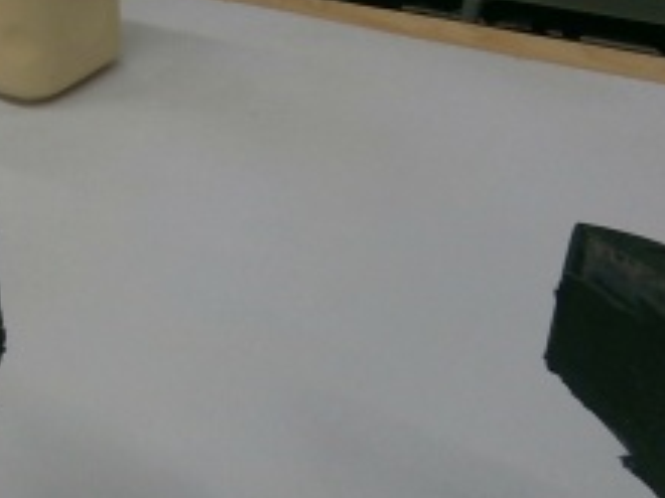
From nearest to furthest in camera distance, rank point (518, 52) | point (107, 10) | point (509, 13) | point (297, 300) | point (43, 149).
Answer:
point (297, 300) → point (43, 149) → point (107, 10) → point (518, 52) → point (509, 13)

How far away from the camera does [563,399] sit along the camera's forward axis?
0.689ft

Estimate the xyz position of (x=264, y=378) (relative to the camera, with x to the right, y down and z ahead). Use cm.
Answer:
(-2.1, 3.9, 20.0)

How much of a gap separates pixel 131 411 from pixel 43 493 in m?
0.033

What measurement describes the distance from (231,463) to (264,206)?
11.8 centimetres

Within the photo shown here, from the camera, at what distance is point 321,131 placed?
1.055 feet

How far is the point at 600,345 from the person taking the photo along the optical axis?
9.0 centimetres

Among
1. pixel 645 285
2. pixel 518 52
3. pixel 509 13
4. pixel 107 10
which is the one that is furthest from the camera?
pixel 509 13

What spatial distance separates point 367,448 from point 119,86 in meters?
0.245

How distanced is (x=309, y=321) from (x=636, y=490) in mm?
98

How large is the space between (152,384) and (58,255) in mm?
72

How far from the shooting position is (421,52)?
407 millimetres

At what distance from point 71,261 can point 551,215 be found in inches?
7.48

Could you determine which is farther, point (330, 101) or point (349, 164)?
point (330, 101)

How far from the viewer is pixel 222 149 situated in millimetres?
300

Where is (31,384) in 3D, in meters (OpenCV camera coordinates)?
(-0.090, 0.041, 0.186)

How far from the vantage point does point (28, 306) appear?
210mm

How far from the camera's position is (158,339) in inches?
8.13

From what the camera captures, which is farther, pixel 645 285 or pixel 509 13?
pixel 509 13

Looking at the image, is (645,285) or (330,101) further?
(330,101)

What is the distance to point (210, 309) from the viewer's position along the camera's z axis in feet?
0.723

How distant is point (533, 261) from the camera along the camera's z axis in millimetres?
259

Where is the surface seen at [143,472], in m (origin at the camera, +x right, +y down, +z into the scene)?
(-0.050, 0.059, 0.171)
